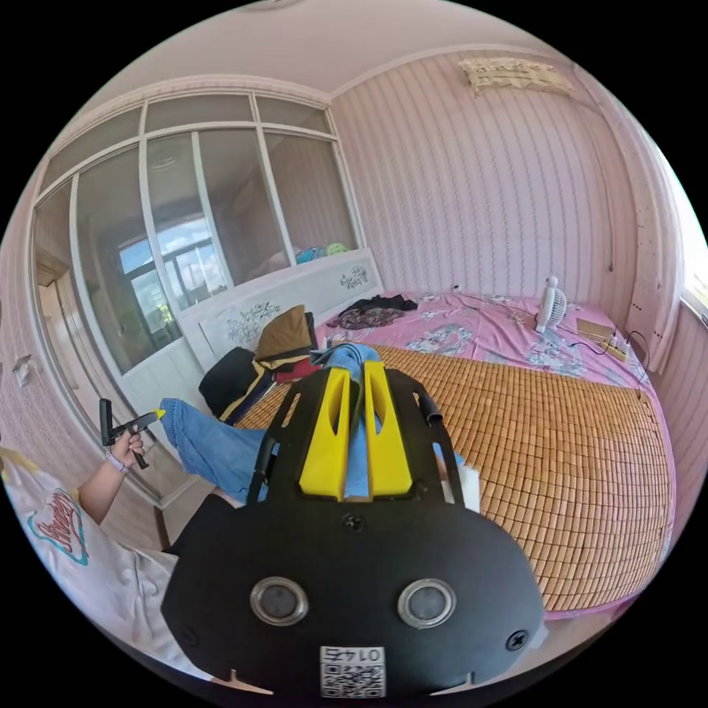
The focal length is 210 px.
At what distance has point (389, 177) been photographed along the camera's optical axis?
1.442 m

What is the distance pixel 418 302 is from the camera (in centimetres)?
170.1

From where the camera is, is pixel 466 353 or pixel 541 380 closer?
pixel 541 380

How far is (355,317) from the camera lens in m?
1.575

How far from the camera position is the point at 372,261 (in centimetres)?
202.2

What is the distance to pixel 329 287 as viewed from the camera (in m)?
1.667

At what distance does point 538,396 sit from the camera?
0.578 metres

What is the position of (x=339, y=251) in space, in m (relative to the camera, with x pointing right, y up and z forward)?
(-0.160, 1.035, 1.806)

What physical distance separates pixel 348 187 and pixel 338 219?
0.338 meters

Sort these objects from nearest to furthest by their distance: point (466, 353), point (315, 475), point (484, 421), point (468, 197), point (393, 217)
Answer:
1. point (315, 475)
2. point (484, 421)
3. point (466, 353)
4. point (468, 197)
5. point (393, 217)

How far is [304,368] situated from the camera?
987 mm

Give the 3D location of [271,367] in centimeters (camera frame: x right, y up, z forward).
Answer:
(-42.9, -3.3, 98.7)

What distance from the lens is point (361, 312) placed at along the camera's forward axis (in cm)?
159.9

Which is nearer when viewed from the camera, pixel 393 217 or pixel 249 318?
pixel 249 318

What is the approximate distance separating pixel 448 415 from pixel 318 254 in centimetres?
163.1

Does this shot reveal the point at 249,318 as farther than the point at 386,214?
No

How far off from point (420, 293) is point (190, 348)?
1.966 meters

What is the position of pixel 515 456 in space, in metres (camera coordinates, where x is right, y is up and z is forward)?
(0.447, -0.268, 0.439)

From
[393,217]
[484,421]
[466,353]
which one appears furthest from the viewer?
[393,217]

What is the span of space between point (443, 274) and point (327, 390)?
205.7 cm

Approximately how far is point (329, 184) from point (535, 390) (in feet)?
7.409

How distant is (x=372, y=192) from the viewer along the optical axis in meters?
1.621

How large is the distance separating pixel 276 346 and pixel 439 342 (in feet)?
2.842
